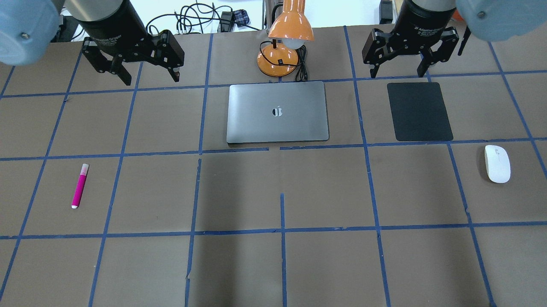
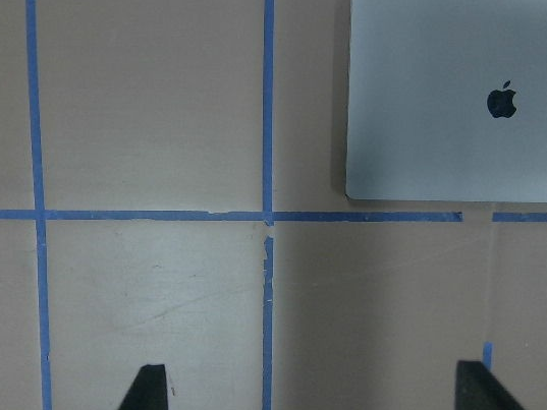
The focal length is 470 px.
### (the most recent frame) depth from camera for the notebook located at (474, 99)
Roughly 47.5 centimeters from the viewpoint.

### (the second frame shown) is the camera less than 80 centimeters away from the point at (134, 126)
yes

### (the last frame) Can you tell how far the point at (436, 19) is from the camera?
Estimated at 46.5 centimeters.

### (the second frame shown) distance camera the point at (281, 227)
Close to 49.5 centimeters.

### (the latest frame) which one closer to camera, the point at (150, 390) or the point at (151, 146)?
It looks like the point at (150, 390) is nearer.

